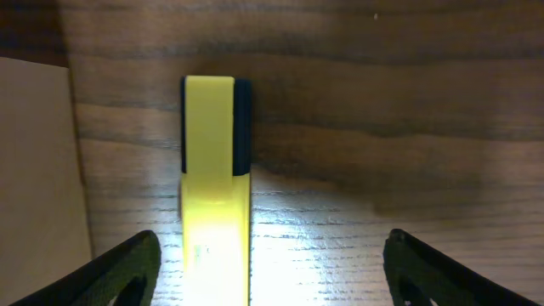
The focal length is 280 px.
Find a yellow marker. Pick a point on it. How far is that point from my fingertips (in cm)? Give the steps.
Where the fingertips would meet: at (268, 253), depth ~ 9.5 cm
Yellow marker: at (216, 96), depth ~ 8.7 cm
Ahead = object depth - fingertip depth = 8.7 - 9.5 = -0.8 cm
Right of the fingertips ~ -1.7 cm
Down from the fingertips ~ -5.2 cm
Straight-line distance = sqrt(ahead**2 + right**2 + down**2) = sqrt((-0.8)**2 + (-1.7)**2 + (-5.2)**2) = 5.5 cm
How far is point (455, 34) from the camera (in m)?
0.10
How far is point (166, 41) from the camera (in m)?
0.10
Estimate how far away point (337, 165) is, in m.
0.11
